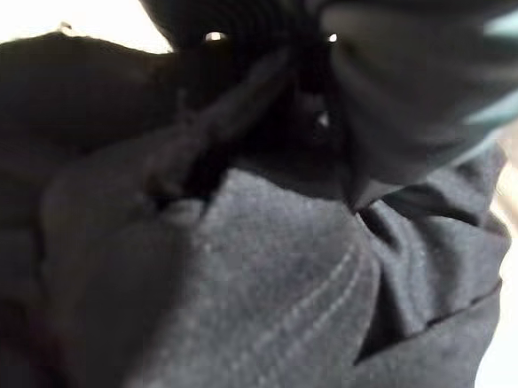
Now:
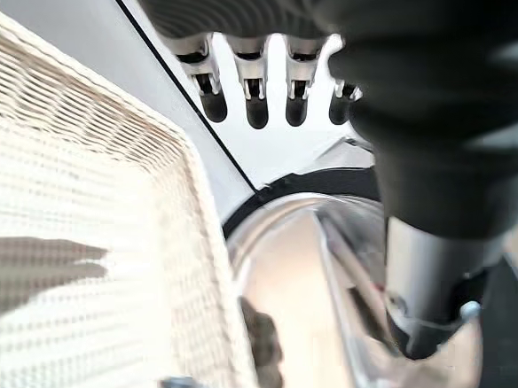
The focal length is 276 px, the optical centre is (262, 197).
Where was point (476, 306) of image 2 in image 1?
moved
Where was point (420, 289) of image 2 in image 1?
moved
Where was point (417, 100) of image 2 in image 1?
on the gripper
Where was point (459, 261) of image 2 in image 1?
on the gripper
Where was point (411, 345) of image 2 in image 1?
on the gripper
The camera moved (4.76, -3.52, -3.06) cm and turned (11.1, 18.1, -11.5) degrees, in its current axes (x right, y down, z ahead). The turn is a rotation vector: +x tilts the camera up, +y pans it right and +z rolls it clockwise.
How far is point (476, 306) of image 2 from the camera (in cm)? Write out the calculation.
In image 1: it moved, so can't triangulate
Depth by eye ≈ 7.2 cm
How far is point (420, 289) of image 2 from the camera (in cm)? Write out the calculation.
In image 1: it moved, so can't triangulate
Depth by eye ≈ 7.3 cm
